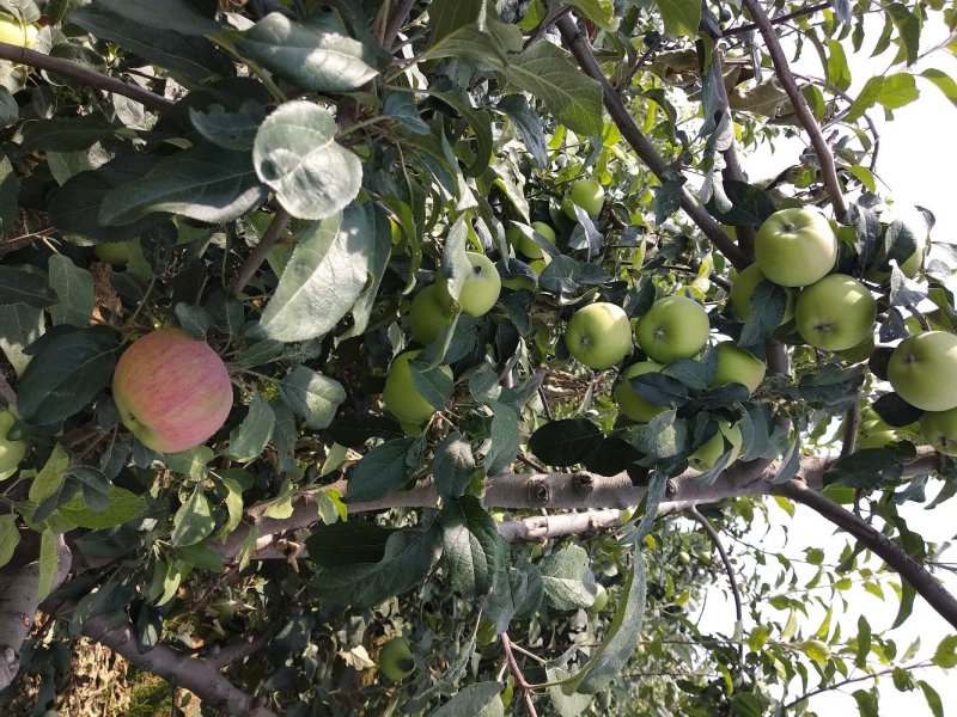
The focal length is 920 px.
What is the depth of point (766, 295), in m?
0.774
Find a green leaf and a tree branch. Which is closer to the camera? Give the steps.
Green leaf: pixel (189, 188), depth ≈ 47.2 cm
Tree branch: pixel (644, 142), depth ≈ 86.6 cm
Comparison: 47.2 < 86.6
Closer to the camera: green leaf
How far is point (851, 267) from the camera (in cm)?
78.9
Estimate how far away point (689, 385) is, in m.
0.750
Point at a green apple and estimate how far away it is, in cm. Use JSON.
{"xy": [796, 246], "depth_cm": 73.9}
